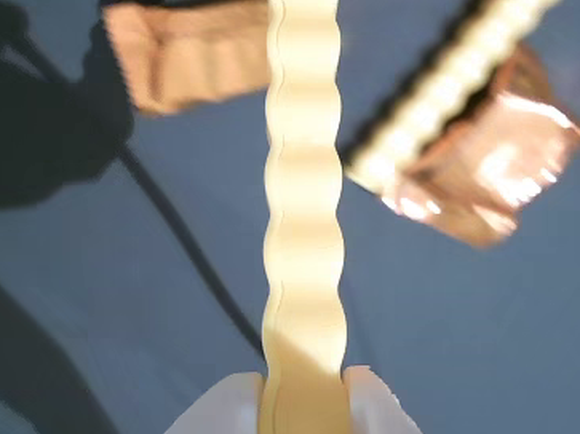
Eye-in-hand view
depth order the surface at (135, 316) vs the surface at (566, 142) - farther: surface at (135, 316)
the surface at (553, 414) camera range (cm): 26.5
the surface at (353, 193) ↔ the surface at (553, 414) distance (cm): 13.9
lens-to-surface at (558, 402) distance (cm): 26.4
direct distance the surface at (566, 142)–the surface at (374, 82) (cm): 7.1
